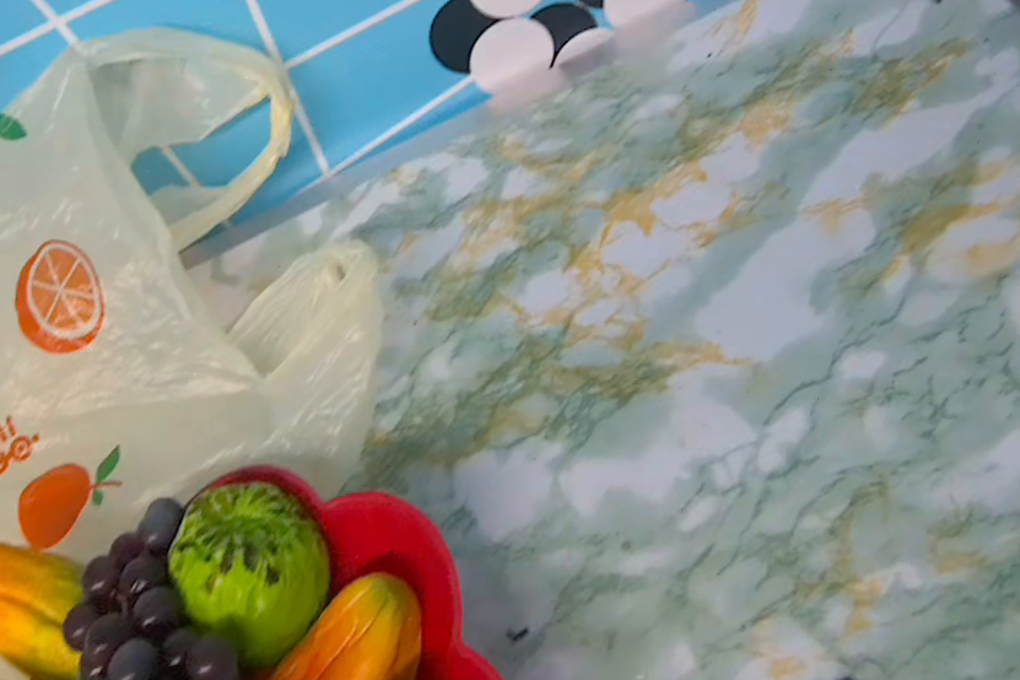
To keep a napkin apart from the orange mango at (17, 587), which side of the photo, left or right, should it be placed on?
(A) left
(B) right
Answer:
B
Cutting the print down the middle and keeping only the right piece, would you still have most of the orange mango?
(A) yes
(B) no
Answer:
B
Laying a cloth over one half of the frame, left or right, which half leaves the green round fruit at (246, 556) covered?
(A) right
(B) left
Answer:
B
